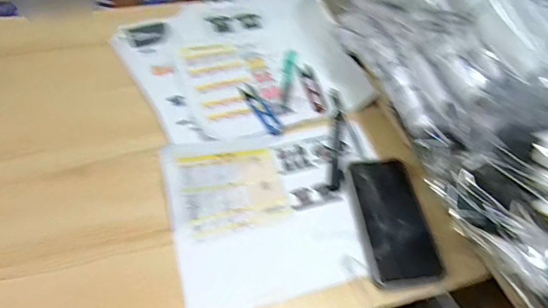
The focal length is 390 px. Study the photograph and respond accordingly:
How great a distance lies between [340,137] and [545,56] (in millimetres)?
250

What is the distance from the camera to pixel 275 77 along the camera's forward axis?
0.612 m

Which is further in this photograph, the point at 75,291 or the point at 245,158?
the point at 245,158

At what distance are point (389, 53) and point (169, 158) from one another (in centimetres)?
30.7

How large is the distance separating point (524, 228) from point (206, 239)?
12.40 inches

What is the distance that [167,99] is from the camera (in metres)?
0.565

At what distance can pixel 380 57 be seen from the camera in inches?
20.01

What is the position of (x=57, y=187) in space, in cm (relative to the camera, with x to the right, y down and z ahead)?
(-26.4, 4.1, 47.8)

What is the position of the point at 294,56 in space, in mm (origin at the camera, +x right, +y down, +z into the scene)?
(34, -160, 640)

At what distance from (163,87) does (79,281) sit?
289 millimetres

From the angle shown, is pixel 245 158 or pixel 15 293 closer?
pixel 15 293

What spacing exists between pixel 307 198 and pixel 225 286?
145 millimetres

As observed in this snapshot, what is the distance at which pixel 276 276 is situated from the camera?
0.427m

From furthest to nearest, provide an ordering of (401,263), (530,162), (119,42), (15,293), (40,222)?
(119,42)
(401,263)
(40,222)
(15,293)
(530,162)

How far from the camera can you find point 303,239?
45.5 cm

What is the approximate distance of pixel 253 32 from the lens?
2.253 ft

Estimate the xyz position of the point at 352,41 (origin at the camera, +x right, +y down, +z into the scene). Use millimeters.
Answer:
(114, -163, 568)

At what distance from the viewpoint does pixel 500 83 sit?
1.272 ft

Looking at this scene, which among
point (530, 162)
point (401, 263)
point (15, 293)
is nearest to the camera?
point (530, 162)

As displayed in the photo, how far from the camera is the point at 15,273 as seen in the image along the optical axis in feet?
1.372

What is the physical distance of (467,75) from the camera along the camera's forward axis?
0.405m

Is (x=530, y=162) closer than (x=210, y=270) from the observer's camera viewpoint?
Yes

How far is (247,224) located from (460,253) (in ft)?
0.796
